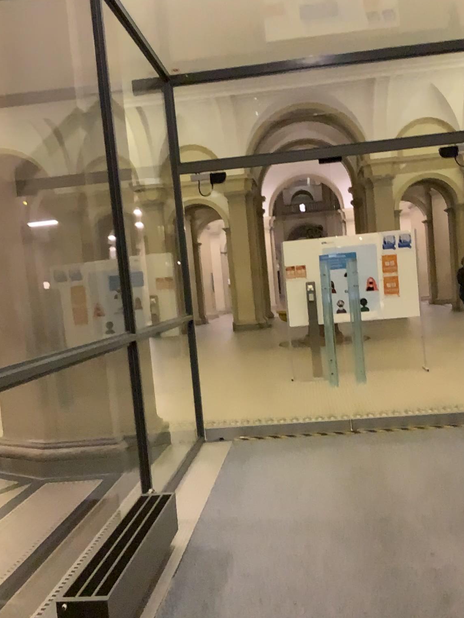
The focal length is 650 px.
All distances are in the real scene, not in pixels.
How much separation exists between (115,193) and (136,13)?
1.29 metres

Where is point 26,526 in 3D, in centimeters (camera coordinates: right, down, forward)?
(-127, 135, 404)

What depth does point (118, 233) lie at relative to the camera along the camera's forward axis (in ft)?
12.8

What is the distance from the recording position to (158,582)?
9.78 ft

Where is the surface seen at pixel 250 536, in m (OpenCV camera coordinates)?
(0.10, 1.23, 3.51)

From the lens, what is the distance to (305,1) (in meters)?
4.37

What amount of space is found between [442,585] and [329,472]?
1.76 metres

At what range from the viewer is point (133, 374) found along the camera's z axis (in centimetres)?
379

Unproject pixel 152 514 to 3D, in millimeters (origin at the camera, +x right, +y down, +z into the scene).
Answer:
(-401, 1036, 3266)

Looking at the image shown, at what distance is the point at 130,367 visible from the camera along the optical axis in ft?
12.3

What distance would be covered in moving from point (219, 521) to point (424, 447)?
1868 mm

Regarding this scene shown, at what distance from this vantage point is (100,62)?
386cm

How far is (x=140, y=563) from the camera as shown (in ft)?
9.87

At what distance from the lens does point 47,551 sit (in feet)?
9.62

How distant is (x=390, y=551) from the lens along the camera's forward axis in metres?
3.16
